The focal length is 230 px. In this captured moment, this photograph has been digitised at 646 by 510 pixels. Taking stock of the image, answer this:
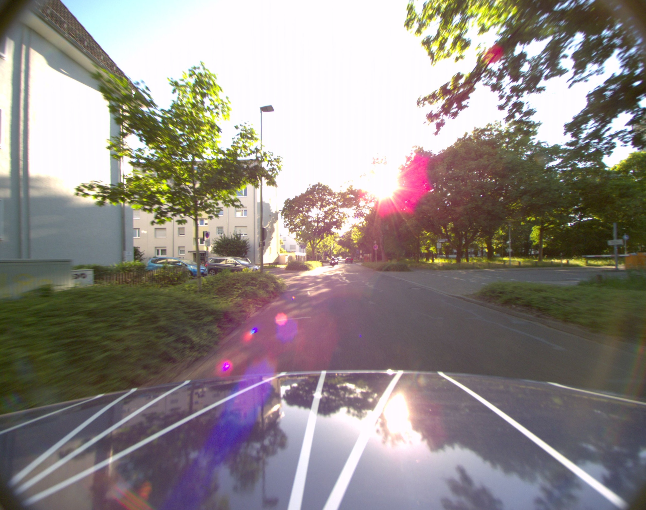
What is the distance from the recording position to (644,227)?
74.6 ft

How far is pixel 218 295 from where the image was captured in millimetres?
7079

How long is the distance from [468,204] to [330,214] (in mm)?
22314

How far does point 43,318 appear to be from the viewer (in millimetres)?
2860

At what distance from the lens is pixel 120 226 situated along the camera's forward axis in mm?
11677

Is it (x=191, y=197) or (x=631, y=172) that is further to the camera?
(x=631, y=172)

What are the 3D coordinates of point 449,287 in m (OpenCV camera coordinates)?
(6.42, 1.52, 11.64)

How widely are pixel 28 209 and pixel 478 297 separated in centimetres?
1681

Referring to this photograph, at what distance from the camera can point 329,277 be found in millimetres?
17231

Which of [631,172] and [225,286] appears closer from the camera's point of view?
[225,286]

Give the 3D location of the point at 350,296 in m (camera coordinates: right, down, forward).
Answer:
(1.07, 1.62, 9.45)

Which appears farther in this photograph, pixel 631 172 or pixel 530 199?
pixel 631 172

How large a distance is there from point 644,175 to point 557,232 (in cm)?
896

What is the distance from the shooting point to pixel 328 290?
36.9 ft

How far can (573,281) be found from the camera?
1196 centimetres

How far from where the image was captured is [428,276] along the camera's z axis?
16.9 metres

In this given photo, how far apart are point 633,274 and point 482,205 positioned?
45.2 feet

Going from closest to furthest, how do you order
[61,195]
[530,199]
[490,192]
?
1. [61,195]
2. [530,199]
3. [490,192]

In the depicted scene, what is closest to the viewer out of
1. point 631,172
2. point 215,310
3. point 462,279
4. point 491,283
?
point 215,310

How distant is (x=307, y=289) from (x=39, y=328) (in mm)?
9238

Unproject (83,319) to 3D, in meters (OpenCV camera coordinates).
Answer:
(-3.17, 0.81, 2.99)

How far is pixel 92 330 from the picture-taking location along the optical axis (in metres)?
2.89

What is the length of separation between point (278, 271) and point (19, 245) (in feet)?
58.7
